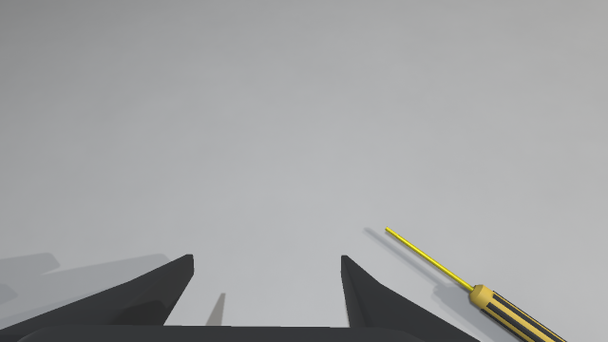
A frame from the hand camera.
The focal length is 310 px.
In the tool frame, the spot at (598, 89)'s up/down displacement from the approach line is 0.105 metres up.
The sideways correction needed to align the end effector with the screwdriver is 0.140 metres right.
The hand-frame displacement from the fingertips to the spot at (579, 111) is 0.270 metres right, 0.084 metres up and 0.139 metres forward.
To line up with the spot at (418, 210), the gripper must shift right.
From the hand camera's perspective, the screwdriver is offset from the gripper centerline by 0.041 metres down.
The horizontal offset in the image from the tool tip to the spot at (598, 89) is 0.299 metres right.
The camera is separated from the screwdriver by 0.195 metres.
